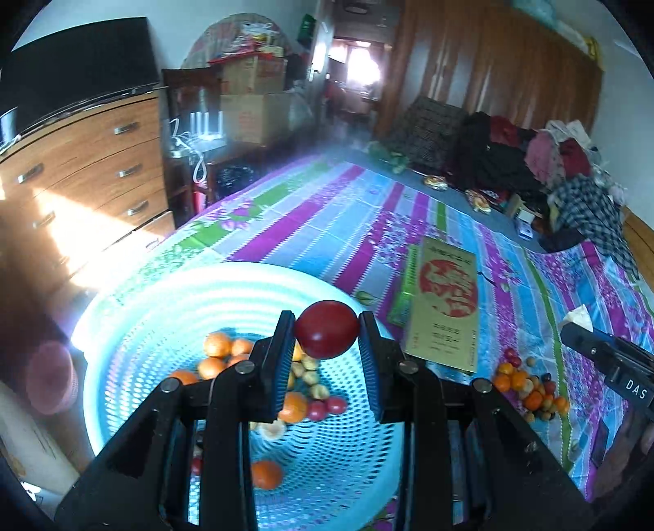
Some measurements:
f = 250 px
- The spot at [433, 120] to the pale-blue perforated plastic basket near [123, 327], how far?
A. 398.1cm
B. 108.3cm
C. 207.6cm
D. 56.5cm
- C.
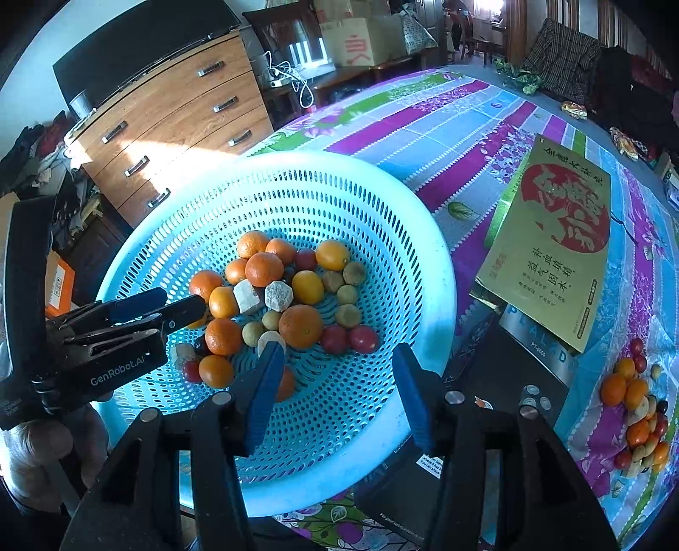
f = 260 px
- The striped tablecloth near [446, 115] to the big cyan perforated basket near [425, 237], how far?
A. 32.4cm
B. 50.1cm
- B.
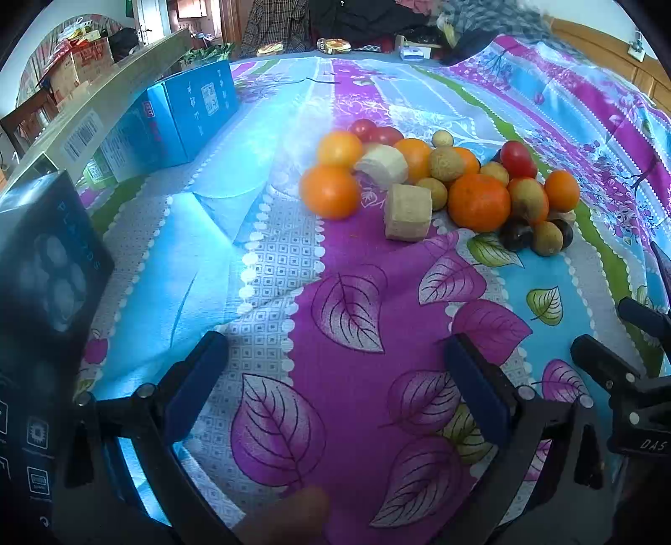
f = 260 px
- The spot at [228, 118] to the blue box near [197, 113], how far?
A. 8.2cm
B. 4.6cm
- A.
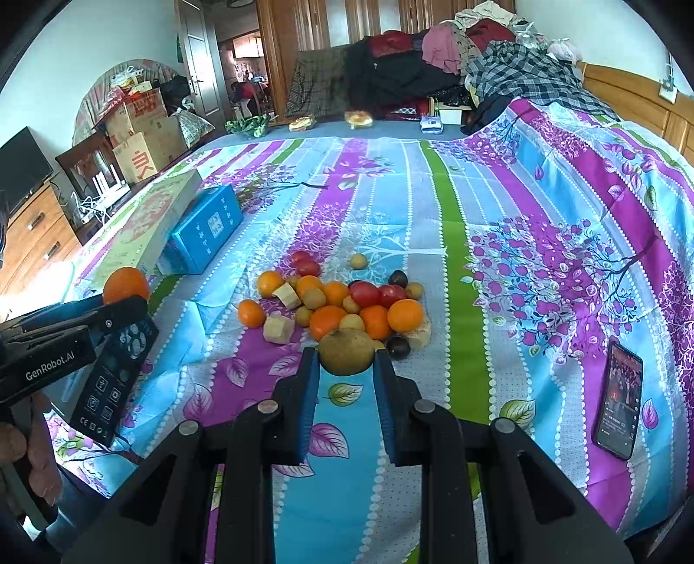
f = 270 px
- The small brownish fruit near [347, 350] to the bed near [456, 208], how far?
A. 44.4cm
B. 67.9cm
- A.
